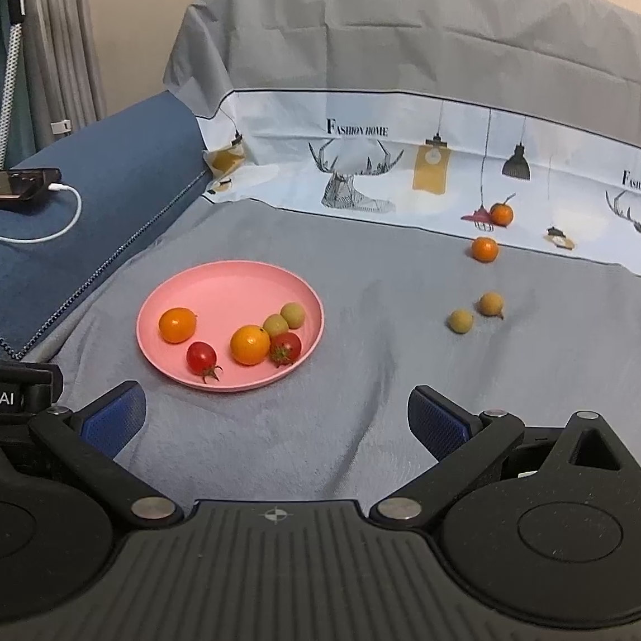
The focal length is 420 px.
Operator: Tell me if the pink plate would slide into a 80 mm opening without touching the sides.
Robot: no
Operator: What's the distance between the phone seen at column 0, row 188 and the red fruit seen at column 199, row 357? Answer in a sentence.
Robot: The estimated distance from the red fruit seen at column 199, row 357 to the phone seen at column 0, row 188 is 300 mm.
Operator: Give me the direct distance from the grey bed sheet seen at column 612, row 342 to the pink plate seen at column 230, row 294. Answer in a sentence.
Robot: Taking depth into account, the grey bed sheet seen at column 612, row 342 and the pink plate seen at column 230, row 294 are 486 mm apart.
